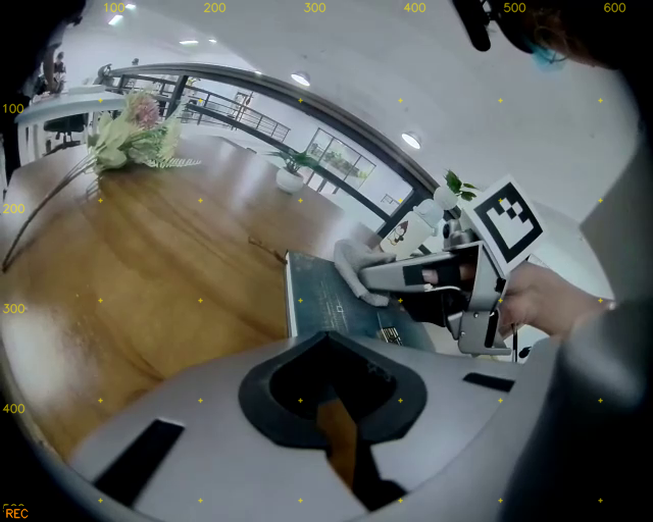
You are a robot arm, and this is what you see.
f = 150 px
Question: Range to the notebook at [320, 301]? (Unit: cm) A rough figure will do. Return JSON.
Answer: {"value_cm": 14}

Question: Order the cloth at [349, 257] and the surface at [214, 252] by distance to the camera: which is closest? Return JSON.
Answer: {"value": "surface at [214, 252]"}

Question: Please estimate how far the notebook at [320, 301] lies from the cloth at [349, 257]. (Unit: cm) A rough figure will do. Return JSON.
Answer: {"value_cm": 7}

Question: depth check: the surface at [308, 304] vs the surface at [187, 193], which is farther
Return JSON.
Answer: {"value": "surface at [187, 193]"}

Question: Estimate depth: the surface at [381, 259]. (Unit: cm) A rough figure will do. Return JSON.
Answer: {"value_cm": 17}

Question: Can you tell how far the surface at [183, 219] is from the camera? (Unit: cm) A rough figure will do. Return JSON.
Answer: {"value_cm": 12}

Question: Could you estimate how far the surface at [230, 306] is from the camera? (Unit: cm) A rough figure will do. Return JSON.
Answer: {"value_cm": 10}

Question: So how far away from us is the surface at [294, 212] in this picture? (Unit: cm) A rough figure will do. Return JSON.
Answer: {"value_cm": 27}

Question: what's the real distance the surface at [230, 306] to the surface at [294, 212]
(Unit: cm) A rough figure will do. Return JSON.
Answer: {"value_cm": 20}

